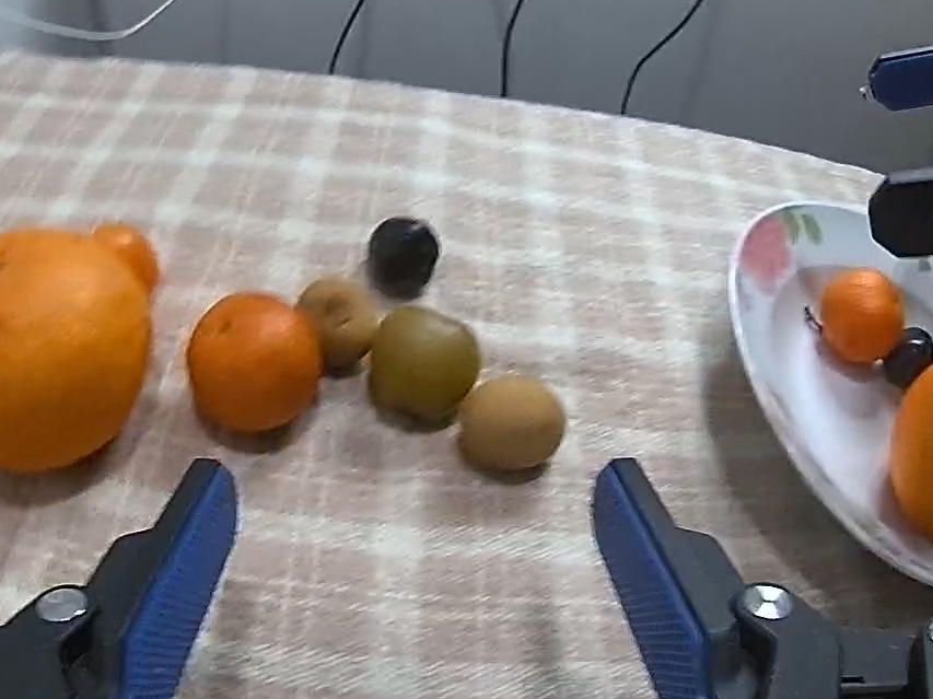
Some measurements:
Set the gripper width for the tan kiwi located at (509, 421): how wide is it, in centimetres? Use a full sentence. Measured across, the tan kiwi located at (509, 421) comes to 3 centimetres.
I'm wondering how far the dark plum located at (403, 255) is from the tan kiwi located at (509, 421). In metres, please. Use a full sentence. The 3D distance between the tan kiwi located at (509, 421) and the dark plum located at (403, 255) comes to 0.07 metres.
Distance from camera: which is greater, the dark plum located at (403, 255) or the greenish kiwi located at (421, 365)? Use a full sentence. From the camera's viewpoint, the farther of the dark plum located at (403, 255) and the greenish kiwi located at (421, 365) is the dark plum.
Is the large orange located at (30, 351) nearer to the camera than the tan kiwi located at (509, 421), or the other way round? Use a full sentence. Of the tan kiwi located at (509, 421) and the large orange located at (30, 351), the one in front from the camera's view is the large orange.
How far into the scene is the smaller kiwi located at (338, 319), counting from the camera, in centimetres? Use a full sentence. The distance between the lens and the smaller kiwi located at (338, 319) is 20 centimetres.
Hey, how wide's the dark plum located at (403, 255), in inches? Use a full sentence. From the image, the width of the dark plum located at (403, 255) is estimated at 1 inch.
